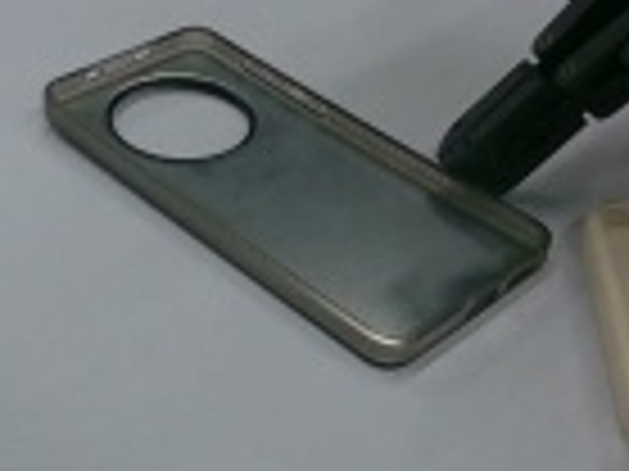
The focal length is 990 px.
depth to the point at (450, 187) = 0.338 meters
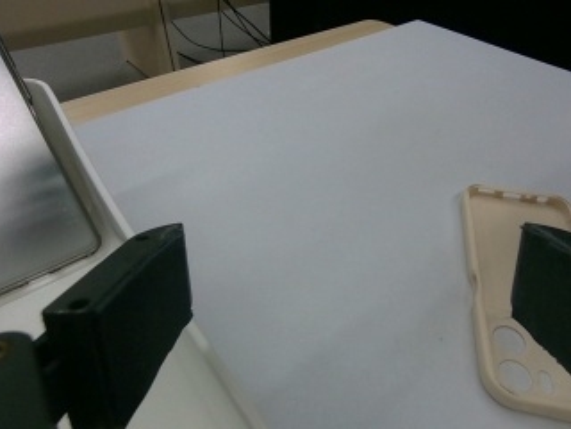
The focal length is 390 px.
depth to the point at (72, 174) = 0.245 meters
